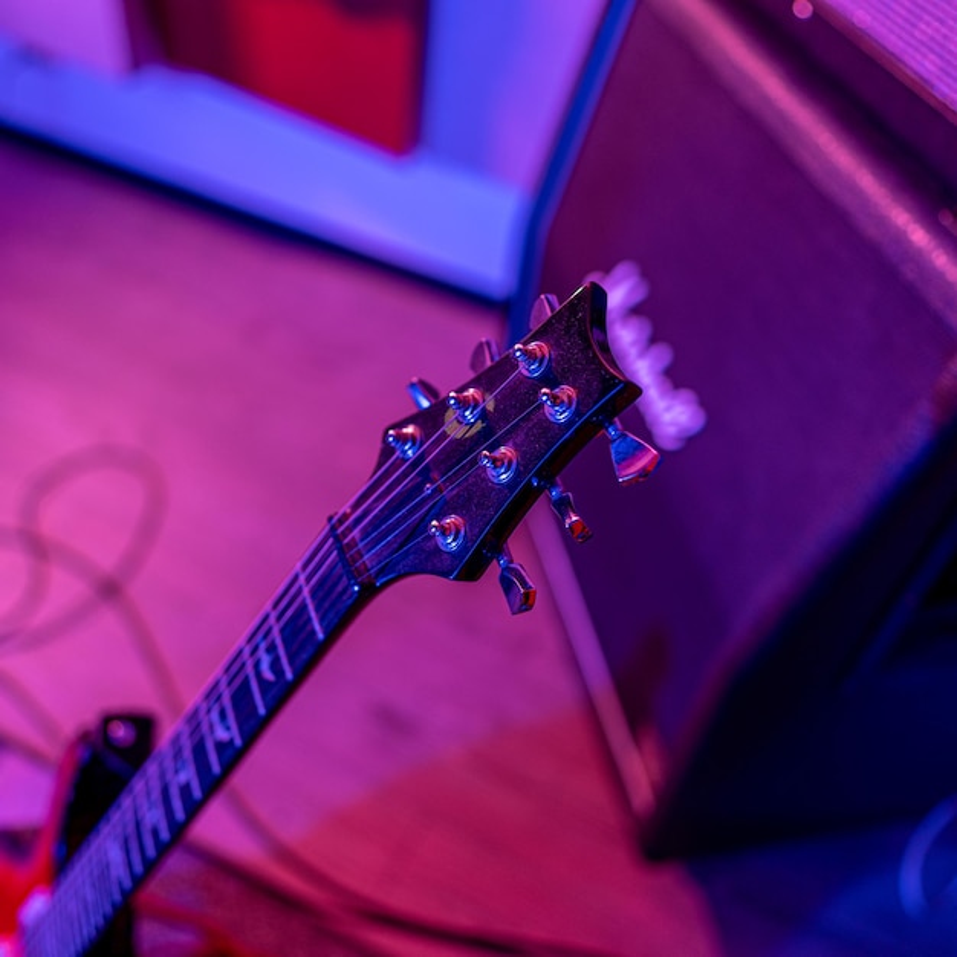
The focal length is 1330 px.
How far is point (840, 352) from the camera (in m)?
0.780
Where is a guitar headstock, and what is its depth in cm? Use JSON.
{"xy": [494, 454], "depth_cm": 60.6}
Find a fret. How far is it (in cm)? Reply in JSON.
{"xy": [173, 781], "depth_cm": 78.1}
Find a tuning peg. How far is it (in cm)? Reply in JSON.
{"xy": [515, 583], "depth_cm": 60.9}
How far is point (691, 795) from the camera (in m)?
1.017
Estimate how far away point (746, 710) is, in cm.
90.7
